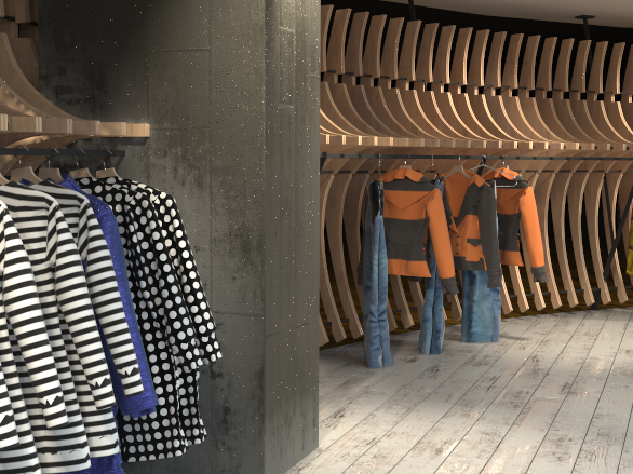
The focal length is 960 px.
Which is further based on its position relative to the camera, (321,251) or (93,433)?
(321,251)

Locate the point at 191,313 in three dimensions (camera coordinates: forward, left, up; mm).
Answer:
(3930, 506, -312)

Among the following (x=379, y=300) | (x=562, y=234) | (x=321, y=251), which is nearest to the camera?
(x=379, y=300)

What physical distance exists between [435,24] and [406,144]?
164 cm

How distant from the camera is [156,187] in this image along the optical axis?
4.20 meters

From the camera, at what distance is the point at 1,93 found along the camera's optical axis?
420 centimetres

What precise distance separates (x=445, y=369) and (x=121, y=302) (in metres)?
3.36

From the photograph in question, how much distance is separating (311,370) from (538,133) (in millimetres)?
4553

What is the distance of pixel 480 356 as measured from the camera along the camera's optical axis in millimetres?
6816

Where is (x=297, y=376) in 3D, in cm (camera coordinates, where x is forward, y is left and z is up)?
(442, 9, -64)

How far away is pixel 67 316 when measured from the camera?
3305 millimetres

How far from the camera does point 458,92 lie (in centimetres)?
807

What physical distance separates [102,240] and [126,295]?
0.93 ft

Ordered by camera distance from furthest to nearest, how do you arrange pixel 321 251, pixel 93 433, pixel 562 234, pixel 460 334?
pixel 562 234, pixel 460 334, pixel 321 251, pixel 93 433

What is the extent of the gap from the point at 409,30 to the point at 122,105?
3.90 metres

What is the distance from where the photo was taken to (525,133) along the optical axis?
8.24 metres

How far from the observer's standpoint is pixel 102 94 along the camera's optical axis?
427 cm

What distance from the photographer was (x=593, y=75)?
8855 millimetres

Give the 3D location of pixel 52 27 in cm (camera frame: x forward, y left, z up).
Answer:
(434, 118, 94)

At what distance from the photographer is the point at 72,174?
3930 millimetres

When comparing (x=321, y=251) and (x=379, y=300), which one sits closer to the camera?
(x=379, y=300)

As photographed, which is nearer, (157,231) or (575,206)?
(157,231)

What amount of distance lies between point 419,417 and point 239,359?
4.92 ft
